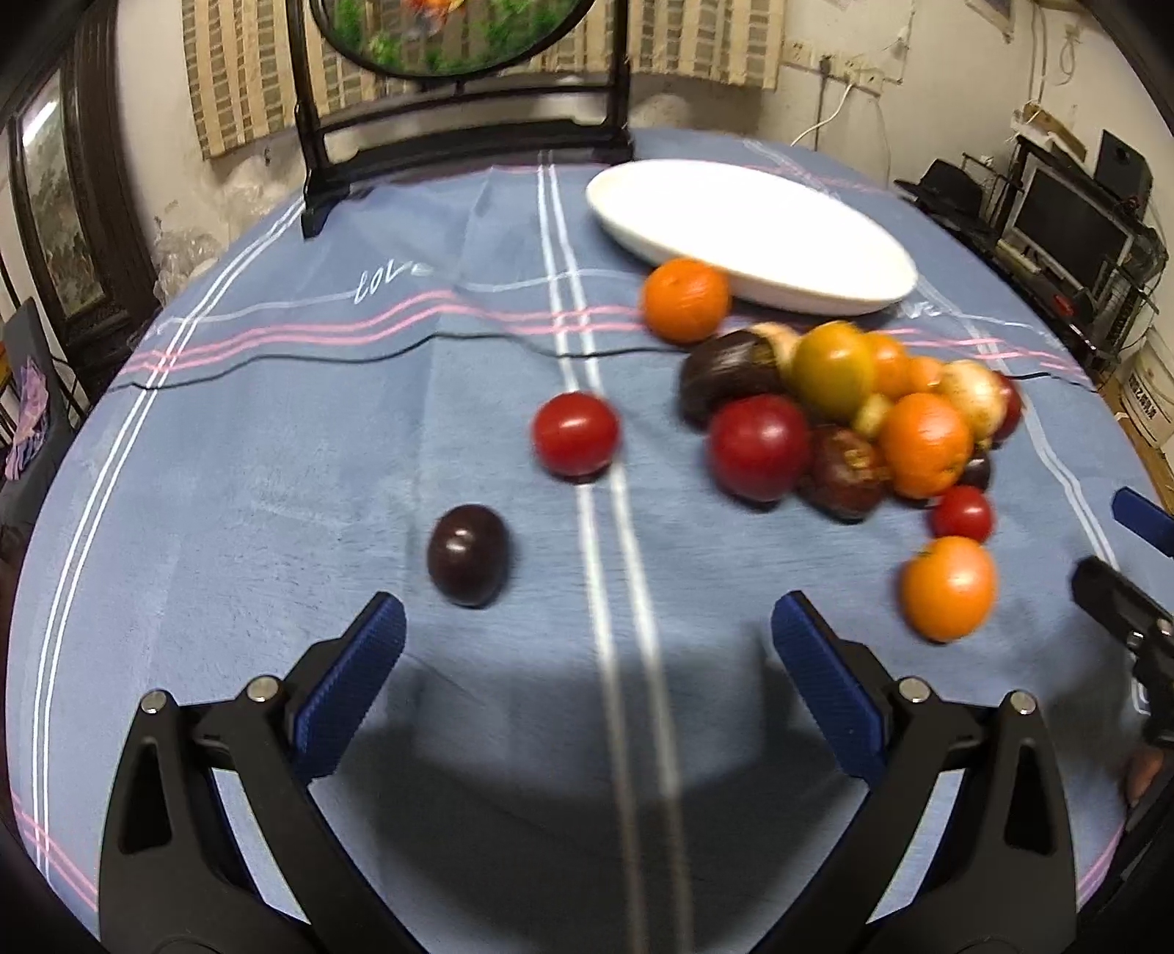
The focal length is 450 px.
For an observer opposite the camera and looking at it, does the large orange at (927, 445) appear to the right of the red tomato at (577, 428)?
1: no 2: yes
1
In the camera's image, would moving the large orange at (927, 445) straight to the left head it toward the red tomato at (577, 428)?
1: no 2: yes
2
